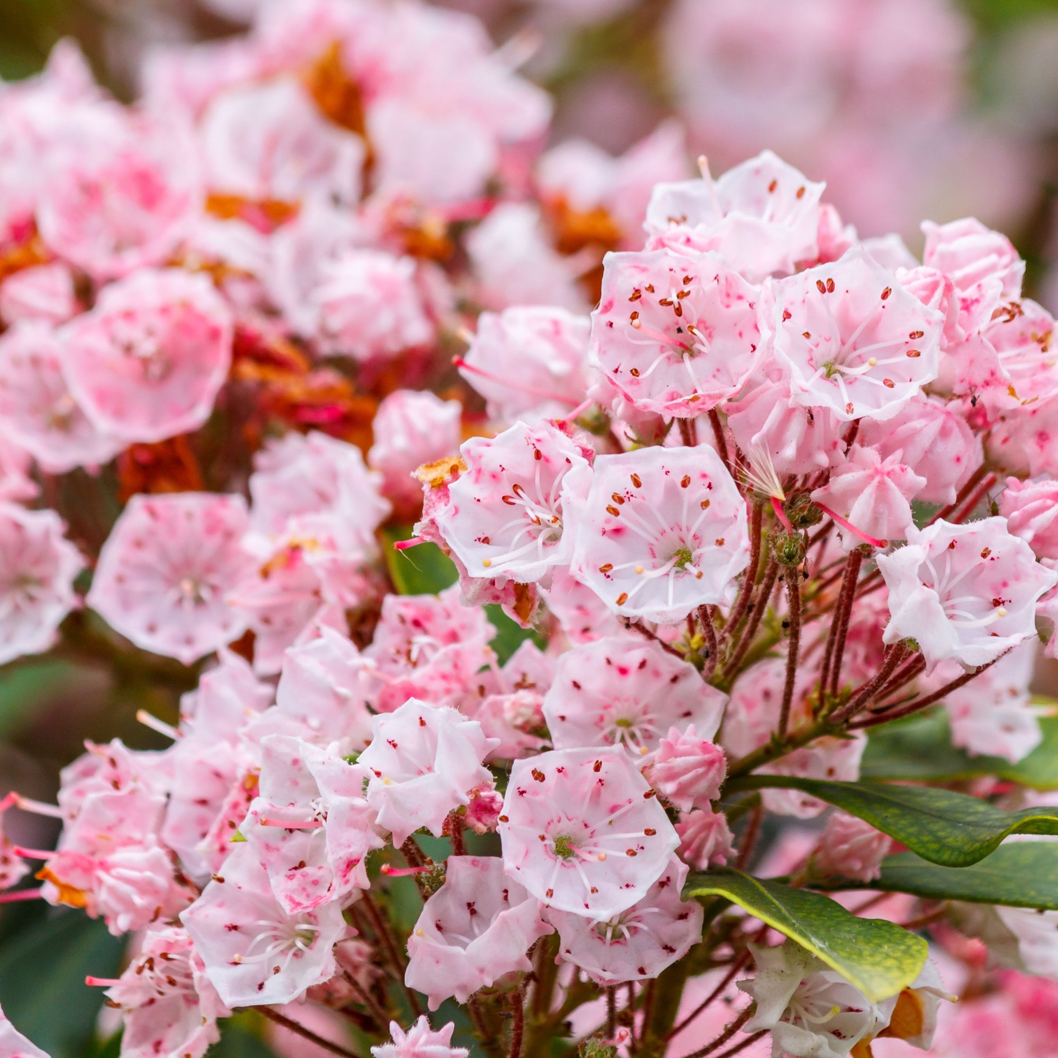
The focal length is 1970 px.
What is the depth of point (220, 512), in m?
0.326
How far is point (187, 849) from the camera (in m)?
0.270
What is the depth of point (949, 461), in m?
0.247
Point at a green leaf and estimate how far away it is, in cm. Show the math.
Position in the image: (823, 931)
Edges: (696, 874), (916, 973)
Apparent size = sqrt((916 - 696)^2 + (973 - 874)^2) = 241 px
Real size ≈ 2.9 cm
Depth = focal length * real size / apparent size = 1970 * 2.9 / 241 = 23.7 cm
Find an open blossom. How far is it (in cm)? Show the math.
Position in the image: (626, 697)
Edges: (544, 697), (726, 697)
Apparent size = 726 - 544 = 182 px
Real size ≈ 2.4 cm
Depth = focal length * real size / apparent size = 1970 * 2.4 / 182 = 26.0 cm
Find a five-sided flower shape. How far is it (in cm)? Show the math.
Position in the image: (660, 532)
Edges: (588, 585), (732, 479)
Apparent size = sqrt((732 - 588)^2 + (585 - 479)^2) = 179 px
Real size ≈ 2.2 cm
Depth = focal length * real size / apparent size = 1970 * 2.2 / 179 = 24.2 cm
